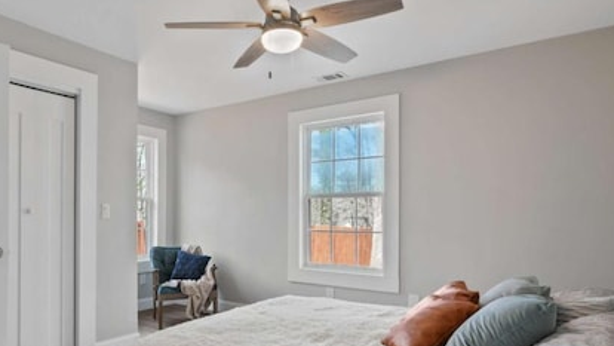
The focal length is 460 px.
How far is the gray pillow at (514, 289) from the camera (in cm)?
202.7
